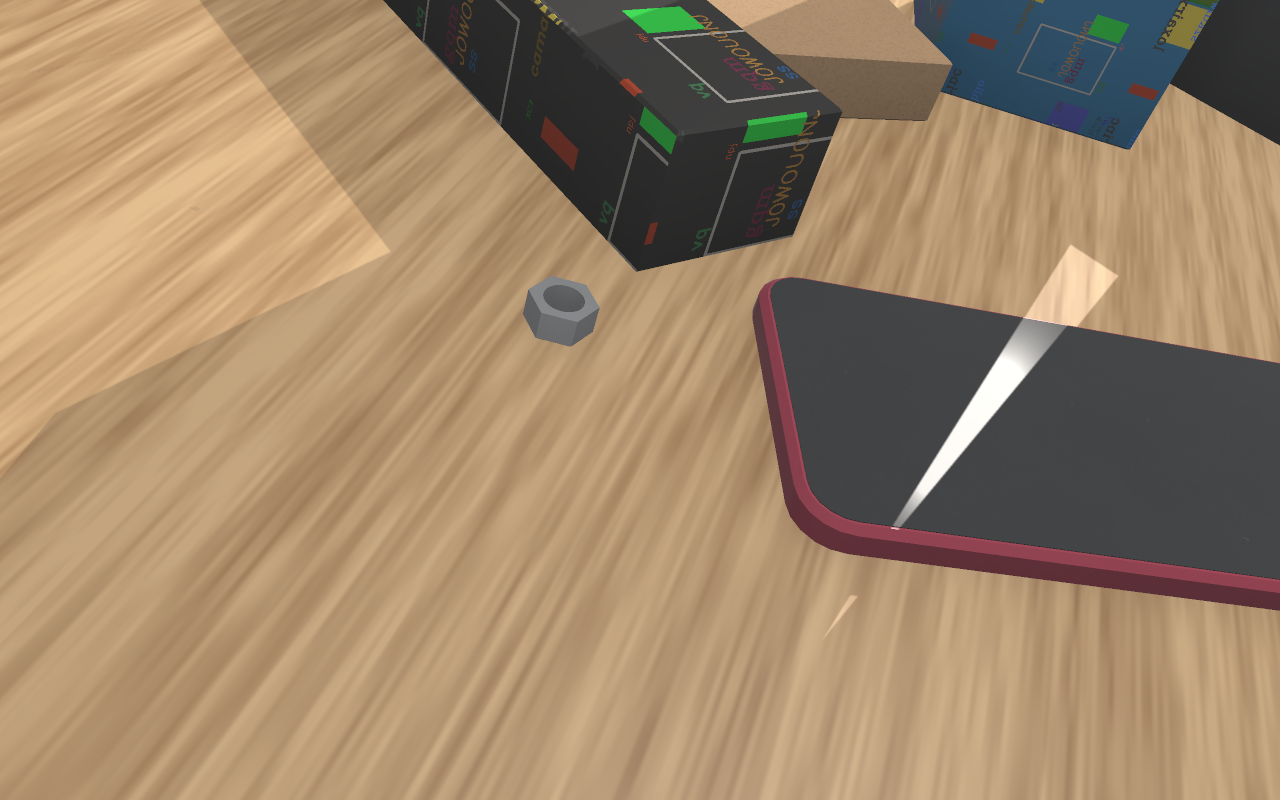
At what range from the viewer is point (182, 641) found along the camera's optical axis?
166mm

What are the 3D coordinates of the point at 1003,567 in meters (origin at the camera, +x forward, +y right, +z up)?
(0.213, 0.067, -0.031)

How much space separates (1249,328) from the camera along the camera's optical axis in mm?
308

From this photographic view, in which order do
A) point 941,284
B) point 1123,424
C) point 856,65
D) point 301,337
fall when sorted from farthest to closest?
point 856,65
point 941,284
point 1123,424
point 301,337

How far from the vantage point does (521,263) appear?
251 millimetres

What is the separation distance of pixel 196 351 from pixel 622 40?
4.56 inches

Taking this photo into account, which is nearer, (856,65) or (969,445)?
(969,445)

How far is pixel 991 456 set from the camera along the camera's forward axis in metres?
0.229

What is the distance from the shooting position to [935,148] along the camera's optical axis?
341mm

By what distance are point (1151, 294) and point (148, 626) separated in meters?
0.257

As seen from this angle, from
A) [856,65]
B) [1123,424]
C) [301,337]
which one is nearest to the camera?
[301,337]

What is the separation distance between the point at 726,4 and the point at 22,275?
201 millimetres

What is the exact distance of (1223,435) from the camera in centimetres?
25.3

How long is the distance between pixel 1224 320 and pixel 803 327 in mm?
136

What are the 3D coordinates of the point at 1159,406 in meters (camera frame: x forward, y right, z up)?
(0.256, 0.114, -0.001)

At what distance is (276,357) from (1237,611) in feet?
0.620

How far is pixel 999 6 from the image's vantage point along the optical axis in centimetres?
35.1

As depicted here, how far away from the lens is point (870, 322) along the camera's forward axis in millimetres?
252

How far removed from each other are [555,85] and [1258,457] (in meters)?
0.175

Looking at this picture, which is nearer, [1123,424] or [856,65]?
[1123,424]

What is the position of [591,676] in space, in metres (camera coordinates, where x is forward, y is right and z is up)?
(0.179, -0.007, -0.042)

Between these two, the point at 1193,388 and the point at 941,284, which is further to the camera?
the point at 941,284

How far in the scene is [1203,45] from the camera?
41.4cm
